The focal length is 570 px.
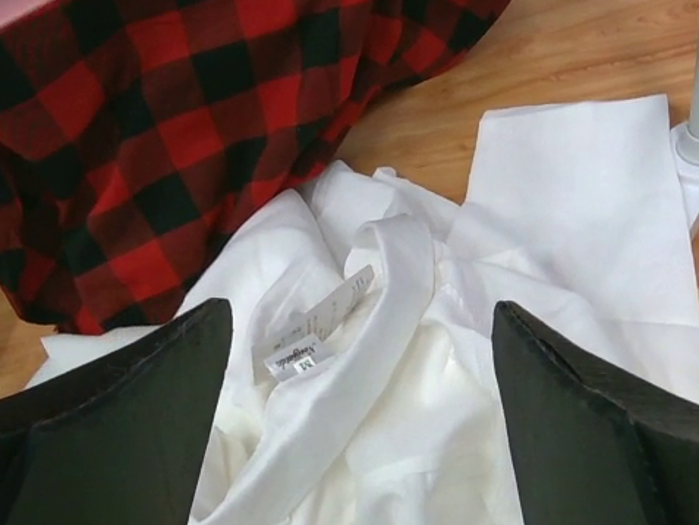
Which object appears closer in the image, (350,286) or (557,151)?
(350,286)

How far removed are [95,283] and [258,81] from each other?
0.199 metres

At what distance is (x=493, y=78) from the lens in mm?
516

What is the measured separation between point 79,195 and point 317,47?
0.205m

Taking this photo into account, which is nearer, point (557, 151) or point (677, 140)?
point (677, 140)

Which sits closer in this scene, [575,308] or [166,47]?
[575,308]

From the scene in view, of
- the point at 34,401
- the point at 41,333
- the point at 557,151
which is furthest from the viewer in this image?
the point at 41,333

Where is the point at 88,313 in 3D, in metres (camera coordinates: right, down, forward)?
(-0.208, 0.040, 0.470)

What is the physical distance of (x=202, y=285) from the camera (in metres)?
0.424

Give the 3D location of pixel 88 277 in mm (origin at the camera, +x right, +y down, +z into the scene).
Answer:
(-199, 11, 447)

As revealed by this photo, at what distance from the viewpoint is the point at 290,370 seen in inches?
12.32

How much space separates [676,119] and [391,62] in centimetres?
25.0

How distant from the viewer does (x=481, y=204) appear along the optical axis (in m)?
0.428

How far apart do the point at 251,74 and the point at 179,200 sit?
0.365 ft

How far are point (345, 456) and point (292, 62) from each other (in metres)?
0.283

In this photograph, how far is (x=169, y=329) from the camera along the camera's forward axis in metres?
0.124

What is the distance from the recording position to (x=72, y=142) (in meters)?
0.398

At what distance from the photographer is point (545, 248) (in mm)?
384

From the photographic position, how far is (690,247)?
1.090 ft

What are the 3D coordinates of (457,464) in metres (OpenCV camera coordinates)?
(0.052, 0.097, 0.274)

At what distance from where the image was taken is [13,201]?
0.417 m

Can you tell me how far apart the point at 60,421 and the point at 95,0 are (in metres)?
0.366

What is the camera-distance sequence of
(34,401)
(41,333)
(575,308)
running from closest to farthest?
1. (34,401)
2. (575,308)
3. (41,333)
